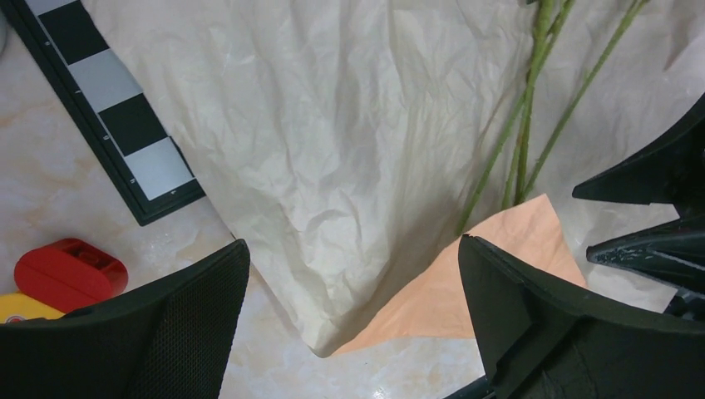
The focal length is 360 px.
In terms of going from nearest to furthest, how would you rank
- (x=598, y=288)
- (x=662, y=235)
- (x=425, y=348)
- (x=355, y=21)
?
(x=662, y=235), (x=355, y=21), (x=425, y=348), (x=598, y=288)

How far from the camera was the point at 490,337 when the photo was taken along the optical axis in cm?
11.6

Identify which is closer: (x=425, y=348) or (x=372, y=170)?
(x=372, y=170)

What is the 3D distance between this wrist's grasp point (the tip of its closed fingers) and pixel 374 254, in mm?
186

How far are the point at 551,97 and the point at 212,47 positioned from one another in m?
0.314

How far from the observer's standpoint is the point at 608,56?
1.205 feet

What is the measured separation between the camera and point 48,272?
0.814 ft

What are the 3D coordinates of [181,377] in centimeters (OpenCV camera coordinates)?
(-4.5, 4.5, 9.0)

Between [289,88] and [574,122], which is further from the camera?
[574,122]

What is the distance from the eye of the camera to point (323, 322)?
1.048 feet

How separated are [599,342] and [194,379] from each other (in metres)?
0.098

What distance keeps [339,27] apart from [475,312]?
0.791 ft

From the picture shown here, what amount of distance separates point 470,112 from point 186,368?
313 millimetres

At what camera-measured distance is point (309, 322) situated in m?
0.313

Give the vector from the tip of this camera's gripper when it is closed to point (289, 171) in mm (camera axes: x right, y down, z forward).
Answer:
(-57, -42, 146)

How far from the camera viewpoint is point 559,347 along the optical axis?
7.7 cm

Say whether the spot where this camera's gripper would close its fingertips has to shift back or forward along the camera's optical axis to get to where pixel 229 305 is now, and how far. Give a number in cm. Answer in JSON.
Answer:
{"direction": "back", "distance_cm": 2.5}

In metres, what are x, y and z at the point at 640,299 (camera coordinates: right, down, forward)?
(0.325, 0.115, 0.409)

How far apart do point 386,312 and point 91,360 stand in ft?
0.830

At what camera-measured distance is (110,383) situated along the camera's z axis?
0.065 meters

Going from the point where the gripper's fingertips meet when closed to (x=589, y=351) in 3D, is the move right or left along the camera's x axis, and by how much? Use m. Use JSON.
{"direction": "right", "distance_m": 0.044}

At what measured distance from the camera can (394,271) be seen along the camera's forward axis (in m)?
0.340

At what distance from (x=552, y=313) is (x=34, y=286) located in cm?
31.9

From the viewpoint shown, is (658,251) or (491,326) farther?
(658,251)

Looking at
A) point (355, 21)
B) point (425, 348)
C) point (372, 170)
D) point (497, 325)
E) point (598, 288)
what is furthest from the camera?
point (598, 288)

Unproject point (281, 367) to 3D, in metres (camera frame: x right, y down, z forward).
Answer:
(-0.070, 0.154, 0.326)

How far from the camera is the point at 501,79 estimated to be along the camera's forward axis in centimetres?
33.3
